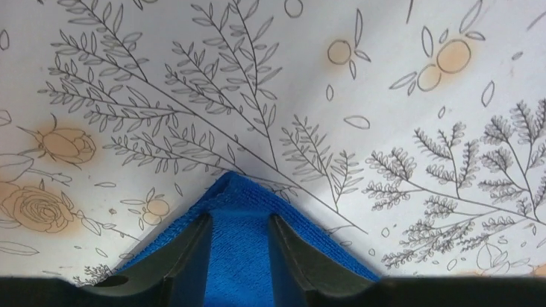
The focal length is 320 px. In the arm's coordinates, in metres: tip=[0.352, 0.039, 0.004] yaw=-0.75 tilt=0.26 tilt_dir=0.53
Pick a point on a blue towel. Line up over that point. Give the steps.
Blue towel: pixel (239, 203)
Where the gripper would land: (238, 217)
Error right in the image ≈ 0.000 m
Error up in the image ≈ 0.008 m
Image right, in the arm's axes = (cos(yaw), sin(yaw)) = (cos(-0.75), sin(-0.75)) = (0.732, -0.682)
Image up, in the arm's axes = (-sin(yaw), cos(yaw)) = (0.682, 0.732)
Move = error right * image right + error up * image up = 0.000 * (0.732, -0.682) + 0.008 * (0.682, 0.732) = (0.005, 0.006) m
New position = tip + move = (0.352, 0.039) + (0.005, 0.006) = (0.357, 0.045) m
Distance to move = sqrt(0.005^2 + 0.006^2) = 0.008 m
Lined up already (within 0.02 m)? 0.008 < 0.02, so yes
